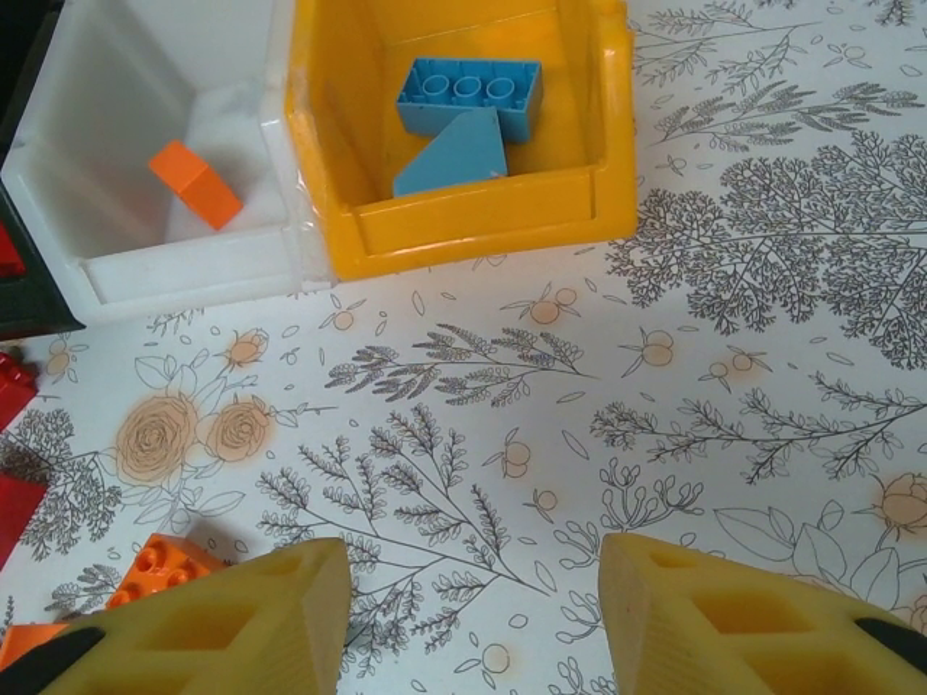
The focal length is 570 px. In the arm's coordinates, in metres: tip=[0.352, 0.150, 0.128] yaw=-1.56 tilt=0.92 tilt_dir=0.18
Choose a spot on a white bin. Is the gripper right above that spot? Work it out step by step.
White bin: at (102, 159)
Spot straight below the gripper: (545, 596)
Offset right in the image ≈ -0.188 m
Offset up in the image ≈ 0.190 m
Image right, in the arm's axes = (cos(yaw), sin(yaw)) = (cos(-1.56), sin(-1.56)) = (0.011, -1.000)
Image up, in the arm's axes = (-sin(yaw), cos(yaw)) = (1.000, 0.011)
Move = offset right × image right + offset up × image up = -0.188 × (0.011, -1.000) + 0.190 × (1.000, 0.011) = (0.188, 0.190) m
Goal = tip + move = (0.352, 0.150) + (0.188, 0.190) = (0.540, 0.340) m
Distance to move = √(0.188² + 0.190²) = 0.267 m
Lined up (within 0.02 m)? 0.267 ≥ 0.02, so no
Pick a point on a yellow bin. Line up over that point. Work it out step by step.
Yellow bin: at (477, 217)
Spot straight below the gripper: (545, 596)
Offset right in the image ≈ -0.011 m
Offset up in the image ≈ 0.130 m
Image right, in the arm's axes = (cos(yaw), sin(yaw)) = (cos(-1.56), sin(-1.56)) = (0.011, -1.000)
Image up, in the arm's axes = (-sin(yaw), cos(yaw)) = (1.000, 0.011)
Move = offset right × image right + offset up × image up = -0.011 × (0.011, -1.000) + 0.130 × (1.000, 0.011) = (0.130, 0.012) m
Goal = tip + move = (0.352, 0.150) + (0.130, 0.012) = (0.482, 0.162) m
Distance to move = √(0.130² + 0.012²) = 0.131 m
Already lined up (within 0.02 m)? 0.131 ≥ 0.02, so no
